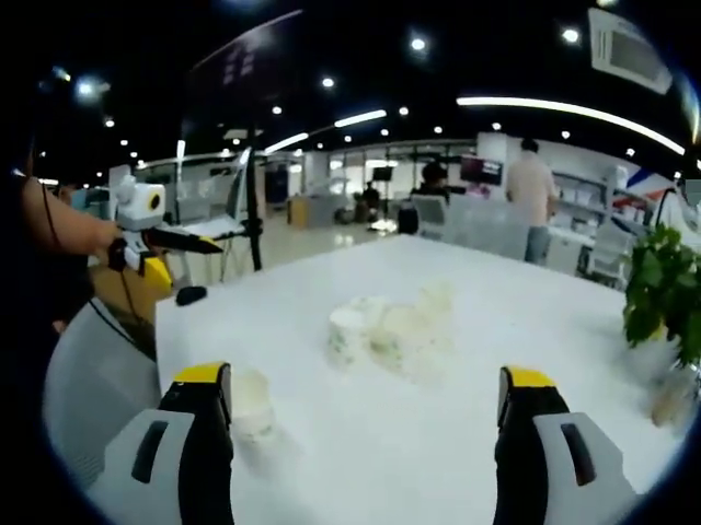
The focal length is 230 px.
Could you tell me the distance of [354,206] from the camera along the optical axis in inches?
241.40

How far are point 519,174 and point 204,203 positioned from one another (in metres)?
7.127

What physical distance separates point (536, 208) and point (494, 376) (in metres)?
2.142

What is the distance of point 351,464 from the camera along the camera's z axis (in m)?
0.179

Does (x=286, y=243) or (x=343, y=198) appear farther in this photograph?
(x=343, y=198)

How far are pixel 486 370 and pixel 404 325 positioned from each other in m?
0.169

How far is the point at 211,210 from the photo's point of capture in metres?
5.552

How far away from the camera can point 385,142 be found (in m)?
5.677

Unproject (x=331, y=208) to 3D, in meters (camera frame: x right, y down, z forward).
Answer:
(-0.769, -1.468, 5.730)

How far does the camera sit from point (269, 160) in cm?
557.8

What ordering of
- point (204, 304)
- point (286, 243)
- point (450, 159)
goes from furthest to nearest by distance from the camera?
point (450, 159)
point (286, 243)
point (204, 304)

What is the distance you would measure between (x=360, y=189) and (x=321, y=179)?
3.654ft

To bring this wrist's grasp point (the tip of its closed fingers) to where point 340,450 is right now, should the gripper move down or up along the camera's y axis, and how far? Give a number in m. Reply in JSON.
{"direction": "down", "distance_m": 0.150}

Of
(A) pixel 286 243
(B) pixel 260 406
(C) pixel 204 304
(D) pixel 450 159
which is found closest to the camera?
(B) pixel 260 406

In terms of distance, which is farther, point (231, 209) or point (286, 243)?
point (286, 243)

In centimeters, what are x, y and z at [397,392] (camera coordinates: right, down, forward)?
(4.9, 17.5, 28.5)

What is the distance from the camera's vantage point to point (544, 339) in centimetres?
35.6

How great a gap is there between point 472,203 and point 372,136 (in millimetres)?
5561

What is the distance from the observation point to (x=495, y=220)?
36.92 inches

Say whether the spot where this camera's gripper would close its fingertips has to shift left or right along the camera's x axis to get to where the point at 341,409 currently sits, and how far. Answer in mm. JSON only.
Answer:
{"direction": "left", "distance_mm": 38}

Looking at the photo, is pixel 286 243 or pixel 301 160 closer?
pixel 286 243

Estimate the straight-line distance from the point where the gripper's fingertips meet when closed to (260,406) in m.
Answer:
0.137

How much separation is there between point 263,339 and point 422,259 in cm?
64.0

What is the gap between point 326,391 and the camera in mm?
285

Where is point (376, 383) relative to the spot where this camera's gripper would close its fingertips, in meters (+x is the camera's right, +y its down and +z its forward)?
(0.010, 0.113, 0.174)

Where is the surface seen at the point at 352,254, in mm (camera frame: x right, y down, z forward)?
(-37, -46, 895)

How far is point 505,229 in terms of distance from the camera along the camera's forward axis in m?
0.905
